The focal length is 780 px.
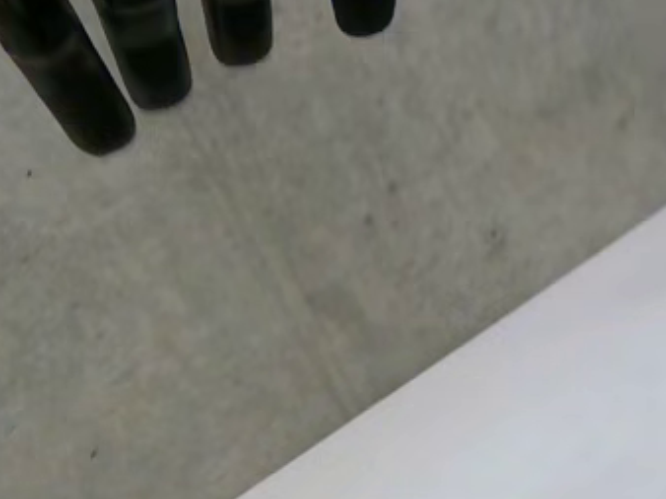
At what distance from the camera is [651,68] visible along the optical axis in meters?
0.84

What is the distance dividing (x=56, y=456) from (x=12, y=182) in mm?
219

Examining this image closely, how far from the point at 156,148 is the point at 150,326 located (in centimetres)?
14.6

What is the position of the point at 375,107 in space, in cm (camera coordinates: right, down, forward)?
(4.0, -12.9, 72.6)

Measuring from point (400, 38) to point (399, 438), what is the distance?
36.9 centimetres

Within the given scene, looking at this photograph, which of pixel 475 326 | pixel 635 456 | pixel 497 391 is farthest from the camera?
pixel 475 326

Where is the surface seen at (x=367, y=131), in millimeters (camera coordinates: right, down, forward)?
(32, -107, 723)

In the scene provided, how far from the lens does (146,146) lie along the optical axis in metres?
0.66

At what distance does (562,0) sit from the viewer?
80.1cm

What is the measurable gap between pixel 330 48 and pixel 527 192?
0.797 feet

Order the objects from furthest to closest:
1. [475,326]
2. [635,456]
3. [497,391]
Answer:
[475,326] > [497,391] > [635,456]

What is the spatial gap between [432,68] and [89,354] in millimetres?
404

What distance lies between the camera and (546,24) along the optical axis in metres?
0.79

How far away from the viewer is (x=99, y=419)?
635 millimetres

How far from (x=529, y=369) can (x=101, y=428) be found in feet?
1.15

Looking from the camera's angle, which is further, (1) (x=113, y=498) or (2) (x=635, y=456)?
(1) (x=113, y=498)

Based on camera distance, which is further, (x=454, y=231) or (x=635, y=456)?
(x=454, y=231)

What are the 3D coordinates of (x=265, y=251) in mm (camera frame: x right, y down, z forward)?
(-59, 3, 686)

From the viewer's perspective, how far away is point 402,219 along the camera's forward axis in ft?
2.41

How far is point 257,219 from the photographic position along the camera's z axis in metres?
0.69

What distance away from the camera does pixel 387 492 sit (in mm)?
531

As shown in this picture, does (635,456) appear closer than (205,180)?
Yes

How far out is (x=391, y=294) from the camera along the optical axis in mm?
728
